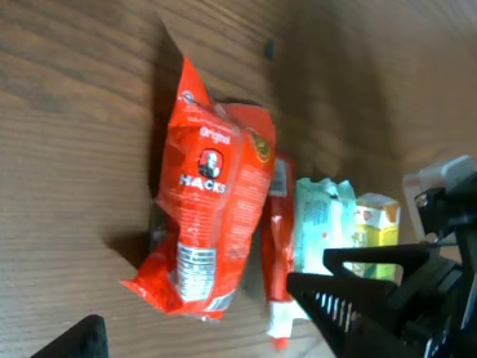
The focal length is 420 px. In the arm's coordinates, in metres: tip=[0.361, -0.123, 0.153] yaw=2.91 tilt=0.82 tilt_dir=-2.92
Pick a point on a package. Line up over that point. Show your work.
Package: at (218, 157)
Going straight down, the gripper lands at: (1, 226)
Gap right in the image ≈ 0.100 m
Gap up in the image ≈ 0.034 m
Image right, in the arm's axes = (cos(yaw), sin(yaw)) = (cos(2.91), sin(2.91)) = (-0.973, 0.230)
Image up, in the arm's axes = (-sin(yaw), cos(yaw)) = (-0.230, -0.973)
Move = gap right · image right + gap up · image up = 0.100 · (-0.973, 0.230) + 0.034 · (-0.230, -0.973) = (-0.105, -0.010) m
New position = tip + move = (0.361, -0.123) + (-0.105, -0.010) = (0.256, -0.133) m
Length of the move = √((-0.105)² + (-0.010)²) = 0.105 m
Already lined up (within 0.02 m)? 0.105 ≥ 0.02, so no
